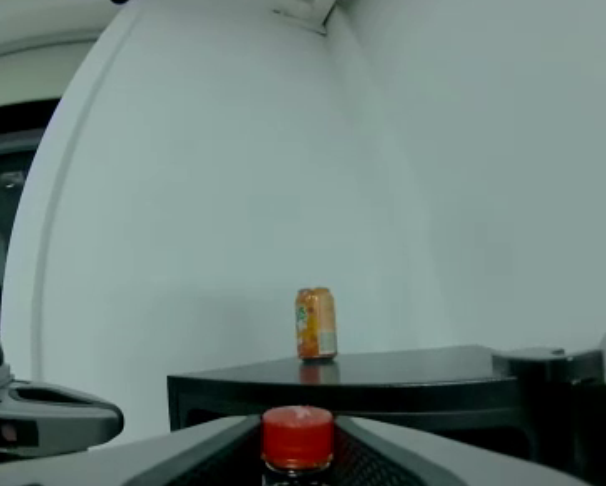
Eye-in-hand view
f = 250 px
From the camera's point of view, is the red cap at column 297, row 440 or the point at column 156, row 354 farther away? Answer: Probably the point at column 156, row 354.
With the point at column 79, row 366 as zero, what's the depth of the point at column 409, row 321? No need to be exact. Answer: 25 centimeters more distance.
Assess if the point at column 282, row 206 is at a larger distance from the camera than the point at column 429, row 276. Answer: Yes
